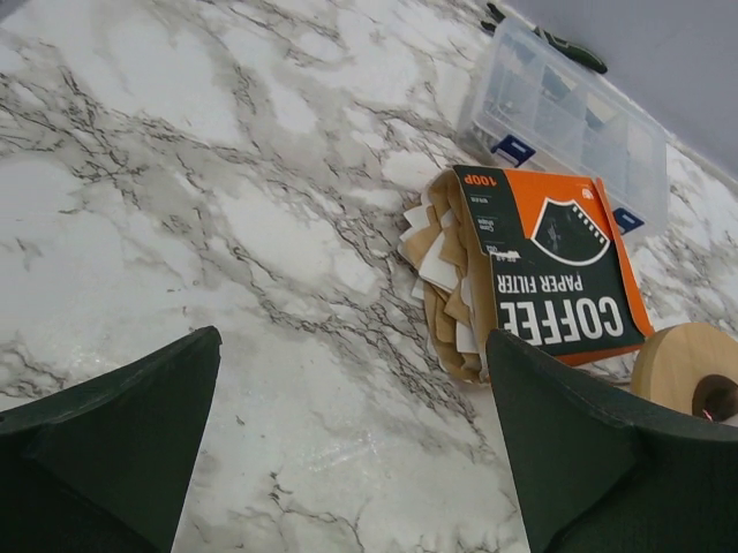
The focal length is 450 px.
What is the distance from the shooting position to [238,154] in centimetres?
29.2

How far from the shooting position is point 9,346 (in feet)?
0.69

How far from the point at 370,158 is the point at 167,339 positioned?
19.0 centimetres

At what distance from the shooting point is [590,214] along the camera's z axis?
12.95 inches

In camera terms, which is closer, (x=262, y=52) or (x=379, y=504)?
(x=379, y=504)

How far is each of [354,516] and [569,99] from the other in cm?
37.5

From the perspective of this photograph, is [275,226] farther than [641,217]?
No

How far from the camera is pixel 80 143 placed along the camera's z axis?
254 millimetres

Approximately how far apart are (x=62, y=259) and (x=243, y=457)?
0.14 meters

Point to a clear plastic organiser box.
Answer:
(572, 115)

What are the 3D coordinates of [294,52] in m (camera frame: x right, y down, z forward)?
(-0.059, -0.175, 0.341)

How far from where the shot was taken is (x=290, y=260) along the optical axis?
28.2 cm

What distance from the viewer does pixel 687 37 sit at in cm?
47.2

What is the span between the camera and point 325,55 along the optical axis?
1.160 ft

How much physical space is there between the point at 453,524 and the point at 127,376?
0.761ft

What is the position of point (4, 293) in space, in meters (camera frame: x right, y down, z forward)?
(-0.177, 0.005, 0.215)

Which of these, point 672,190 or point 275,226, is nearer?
point 275,226

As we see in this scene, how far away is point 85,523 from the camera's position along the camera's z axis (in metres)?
0.08
